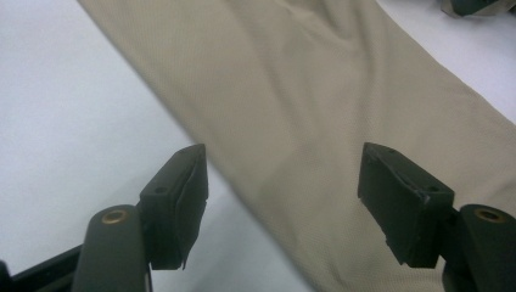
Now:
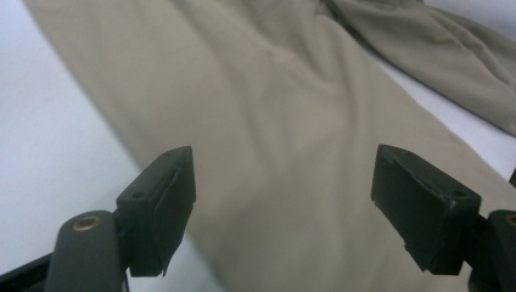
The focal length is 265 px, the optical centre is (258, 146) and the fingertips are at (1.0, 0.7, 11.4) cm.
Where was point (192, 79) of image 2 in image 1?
[217, 37]
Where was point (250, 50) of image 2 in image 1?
[270, 7]
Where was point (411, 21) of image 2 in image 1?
out of view
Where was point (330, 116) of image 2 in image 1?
[348, 69]
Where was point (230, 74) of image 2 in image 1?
[252, 32]
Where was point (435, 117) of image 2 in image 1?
[448, 71]
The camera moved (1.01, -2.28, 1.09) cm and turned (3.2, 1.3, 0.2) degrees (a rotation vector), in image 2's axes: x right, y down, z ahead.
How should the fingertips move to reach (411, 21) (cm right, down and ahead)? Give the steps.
In image 1: out of view, so can't triangulate
Estimated depth ≈ 20.7 cm
Right of the camera ≈ 12.1 cm
Down from the camera ≈ -9.9 cm
Offset = (right, down, depth) − fingertips = (12.1, -9.9, 20.7) − (1.0, 0.7, 11.4) = (11.1, -10.6, 9.3) cm
Between the fingers? no
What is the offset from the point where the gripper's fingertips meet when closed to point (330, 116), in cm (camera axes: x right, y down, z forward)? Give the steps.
In image 1: (348, 69)
Lens distortion: small
Without the rotation = (348, 69) rotated by (-3.2, -1.3, -0.2) degrees = (340, 85)
Shift in y = 85 − 116 = -31 px
Pixels from centre = 85 − 146 = -61 px
Depth = (focal length × move down − pixels from centre × move ahead) / shift = (265 × (-2.28) − (-61) × 1.09) / (-31) = (-604.2 − (-66.49)) / (-31) = -537.71 / (-31) = 17.3 cm
Right of the camera = (x − centre x) × depth / focal length = (330 − 258) × 17.3 / 265 = 4.7 cm
Down from the camera = (y − centre y) × depth / focal length = (116 − 146) × 17.3 / 265 = -2.0 cm
Offset = (right, down, depth) − fingertips = (4.7, -2.0, 17.3) − (1.0, 0.7, 11.4) = (3.7, -2.7, 5.9) cm
Between the fingers? no
